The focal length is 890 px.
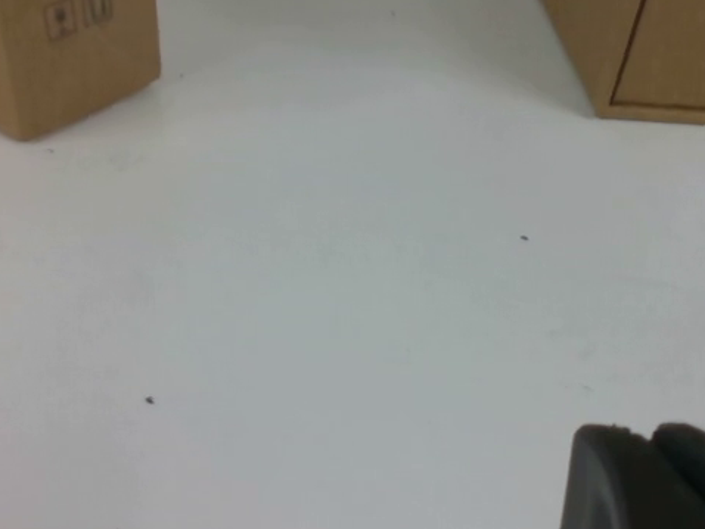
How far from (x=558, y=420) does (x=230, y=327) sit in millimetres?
113

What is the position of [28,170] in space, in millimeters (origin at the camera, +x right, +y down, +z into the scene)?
(-136, -40, 376)

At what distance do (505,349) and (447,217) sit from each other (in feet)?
0.261

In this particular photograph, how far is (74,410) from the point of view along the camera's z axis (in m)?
0.274

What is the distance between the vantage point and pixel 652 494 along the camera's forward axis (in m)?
0.085

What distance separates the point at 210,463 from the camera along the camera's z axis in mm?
262

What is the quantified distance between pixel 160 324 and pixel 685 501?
24.4 cm

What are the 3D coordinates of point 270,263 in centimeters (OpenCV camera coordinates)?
(-3.1, -0.1, 34.0)

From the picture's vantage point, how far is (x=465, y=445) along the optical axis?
0.908ft

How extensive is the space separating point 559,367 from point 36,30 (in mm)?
243

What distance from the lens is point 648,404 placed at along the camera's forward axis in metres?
0.298

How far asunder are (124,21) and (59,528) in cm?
24.4

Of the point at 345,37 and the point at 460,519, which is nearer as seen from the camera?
the point at 460,519

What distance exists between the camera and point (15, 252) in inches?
13.06

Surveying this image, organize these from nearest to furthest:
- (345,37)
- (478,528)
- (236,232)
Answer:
(478,528) → (236,232) → (345,37)

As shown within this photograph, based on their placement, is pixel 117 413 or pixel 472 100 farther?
pixel 472 100

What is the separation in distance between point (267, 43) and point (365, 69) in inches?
2.26

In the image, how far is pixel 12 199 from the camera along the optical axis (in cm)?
35.8

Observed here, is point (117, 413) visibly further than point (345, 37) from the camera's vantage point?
No

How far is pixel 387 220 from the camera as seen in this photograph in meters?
0.368

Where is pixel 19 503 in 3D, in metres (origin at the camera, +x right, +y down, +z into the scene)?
(-0.093, 0.067, 0.245)

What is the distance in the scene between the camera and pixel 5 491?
248 mm

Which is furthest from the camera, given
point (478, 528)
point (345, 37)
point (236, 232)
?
point (345, 37)
